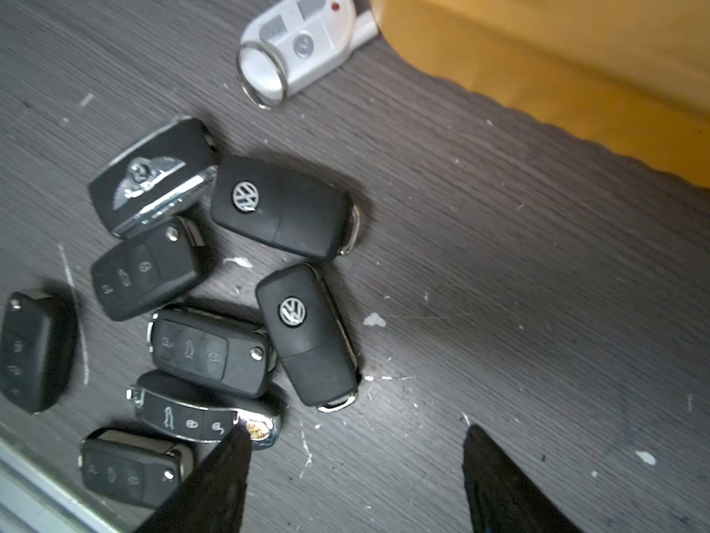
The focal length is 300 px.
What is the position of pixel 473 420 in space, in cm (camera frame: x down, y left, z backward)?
(6.9, -5.7, -14.1)

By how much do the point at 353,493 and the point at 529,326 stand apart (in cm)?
12.1

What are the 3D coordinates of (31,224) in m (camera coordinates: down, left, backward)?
(-0.023, 0.187, -0.180)

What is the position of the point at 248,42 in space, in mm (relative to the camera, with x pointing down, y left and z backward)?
(-87, 44, -127)

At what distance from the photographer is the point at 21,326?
16.8 cm

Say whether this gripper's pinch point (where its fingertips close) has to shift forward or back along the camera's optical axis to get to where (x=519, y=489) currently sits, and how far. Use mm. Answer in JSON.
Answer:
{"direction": "back", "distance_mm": 30}

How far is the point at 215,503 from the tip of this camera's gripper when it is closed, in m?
0.04

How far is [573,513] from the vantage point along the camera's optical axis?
0.451 ft

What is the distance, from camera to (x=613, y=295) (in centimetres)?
12.4

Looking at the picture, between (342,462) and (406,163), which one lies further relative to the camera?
(342,462)

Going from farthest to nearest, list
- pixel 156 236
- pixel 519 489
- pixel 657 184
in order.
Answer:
pixel 156 236, pixel 657 184, pixel 519 489

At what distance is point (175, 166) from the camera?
0.14 metres

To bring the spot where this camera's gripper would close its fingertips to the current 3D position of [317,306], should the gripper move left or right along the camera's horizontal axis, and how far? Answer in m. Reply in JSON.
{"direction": "left", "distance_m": 0.020}

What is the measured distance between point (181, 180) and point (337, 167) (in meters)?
0.07

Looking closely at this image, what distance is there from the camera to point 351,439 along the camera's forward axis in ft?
0.51

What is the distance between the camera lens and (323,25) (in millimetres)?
122

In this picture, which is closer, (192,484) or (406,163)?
(192,484)

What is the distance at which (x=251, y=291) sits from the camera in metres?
0.16

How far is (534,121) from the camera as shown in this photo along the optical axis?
0.400 feet

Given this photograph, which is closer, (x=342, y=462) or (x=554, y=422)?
(x=554, y=422)

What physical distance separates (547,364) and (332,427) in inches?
4.29

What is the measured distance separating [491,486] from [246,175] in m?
0.13

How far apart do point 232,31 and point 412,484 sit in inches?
8.88

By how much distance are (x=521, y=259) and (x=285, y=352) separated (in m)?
0.11

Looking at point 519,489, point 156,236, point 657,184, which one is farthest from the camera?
point 156,236

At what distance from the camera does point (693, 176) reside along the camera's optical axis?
0.10 m

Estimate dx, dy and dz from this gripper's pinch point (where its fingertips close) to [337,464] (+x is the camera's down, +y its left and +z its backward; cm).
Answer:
(4.7, 1.3, -6.4)
